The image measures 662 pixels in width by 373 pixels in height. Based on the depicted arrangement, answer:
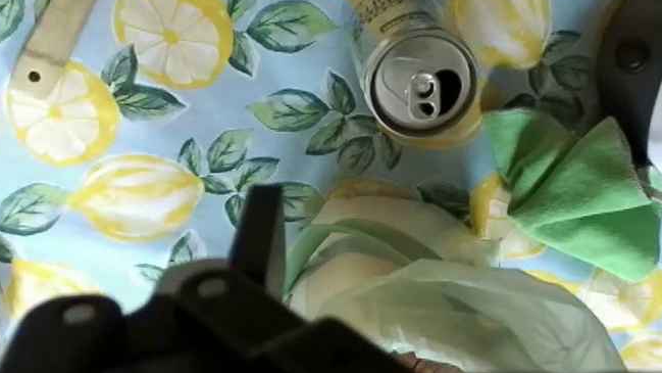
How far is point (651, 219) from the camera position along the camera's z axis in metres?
0.56

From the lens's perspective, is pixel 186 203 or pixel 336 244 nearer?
pixel 336 244

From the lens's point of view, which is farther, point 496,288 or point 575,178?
point 575,178

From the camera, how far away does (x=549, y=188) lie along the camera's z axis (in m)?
0.52

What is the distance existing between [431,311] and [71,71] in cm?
29.1

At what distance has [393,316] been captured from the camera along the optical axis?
1.154 ft

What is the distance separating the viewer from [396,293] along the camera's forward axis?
35.5 cm

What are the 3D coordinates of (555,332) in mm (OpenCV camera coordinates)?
(103, 66, 348)

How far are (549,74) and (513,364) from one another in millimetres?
243

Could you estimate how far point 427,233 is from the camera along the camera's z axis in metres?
0.49

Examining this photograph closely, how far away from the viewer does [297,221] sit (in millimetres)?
553

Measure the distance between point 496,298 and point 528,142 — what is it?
0.646ft

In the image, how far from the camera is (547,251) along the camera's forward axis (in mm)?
577

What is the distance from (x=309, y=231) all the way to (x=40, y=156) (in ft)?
0.65

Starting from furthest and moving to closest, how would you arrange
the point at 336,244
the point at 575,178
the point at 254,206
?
the point at 575,178
the point at 336,244
the point at 254,206

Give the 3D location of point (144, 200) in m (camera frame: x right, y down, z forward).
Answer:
(-0.133, 0.010, 0.538)

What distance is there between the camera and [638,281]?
1.851 ft

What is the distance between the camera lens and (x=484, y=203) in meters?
0.56

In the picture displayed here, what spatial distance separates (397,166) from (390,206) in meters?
0.04

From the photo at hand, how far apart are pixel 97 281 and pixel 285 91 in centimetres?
20.4

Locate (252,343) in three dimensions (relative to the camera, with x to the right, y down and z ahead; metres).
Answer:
(-0.010, 0.021, 0.101)

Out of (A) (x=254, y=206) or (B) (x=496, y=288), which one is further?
(B) (x=496, y=288)

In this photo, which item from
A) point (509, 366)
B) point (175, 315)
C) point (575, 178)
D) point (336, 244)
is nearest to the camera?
point (175, 315)
